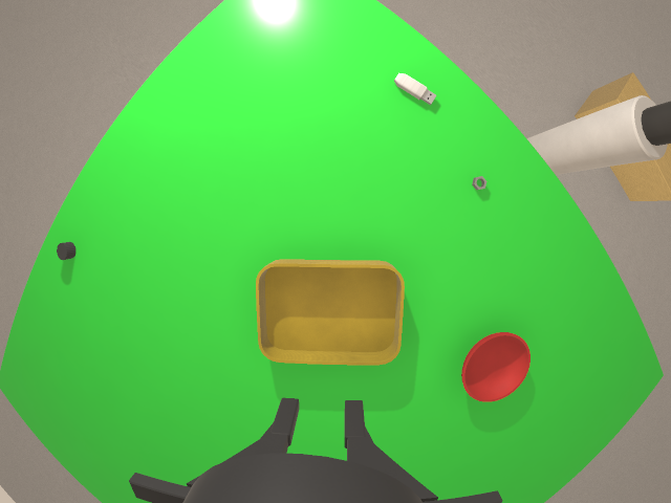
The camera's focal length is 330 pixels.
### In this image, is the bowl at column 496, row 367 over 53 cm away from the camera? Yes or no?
no

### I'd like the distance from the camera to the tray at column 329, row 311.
roughly 33.0 cm

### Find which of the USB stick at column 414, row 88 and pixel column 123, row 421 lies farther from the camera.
pixel column 123, row 421

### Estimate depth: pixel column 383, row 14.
roughly 29.6 cm

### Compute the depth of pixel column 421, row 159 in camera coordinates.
roughly 31.4 cm

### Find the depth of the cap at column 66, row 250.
roughly 31.7 cm

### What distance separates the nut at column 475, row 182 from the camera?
roughly 30.8 cm

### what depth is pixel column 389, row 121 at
roughly 31.1 cm

